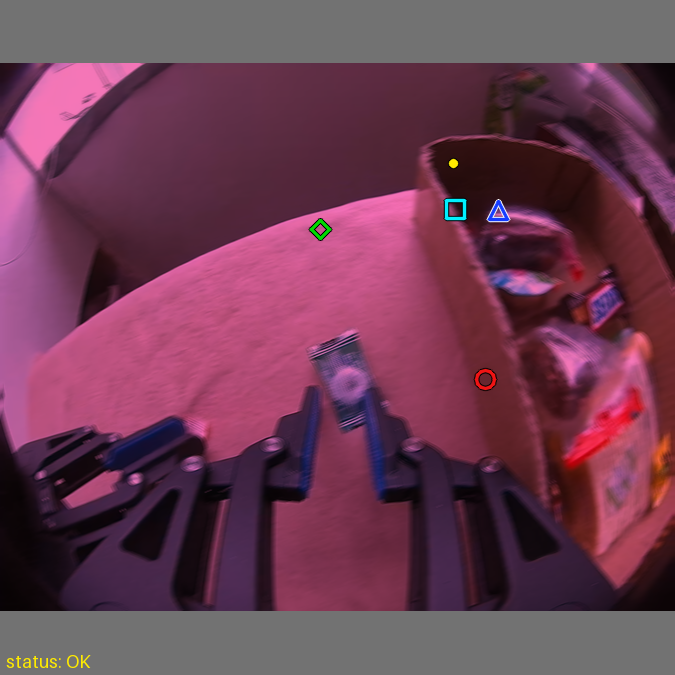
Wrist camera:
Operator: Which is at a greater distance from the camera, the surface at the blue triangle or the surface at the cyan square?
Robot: The surface at the cyan square is further.
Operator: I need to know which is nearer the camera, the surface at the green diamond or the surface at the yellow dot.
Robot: The surface at the yellow dot is the nearer one.
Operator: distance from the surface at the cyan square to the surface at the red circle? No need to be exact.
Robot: Best guess: 11 cm.
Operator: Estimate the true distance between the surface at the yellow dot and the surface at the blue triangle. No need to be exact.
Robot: They're about 4 cm apart.
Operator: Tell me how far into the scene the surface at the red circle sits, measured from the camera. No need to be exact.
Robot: Its depth is about 10 cm.
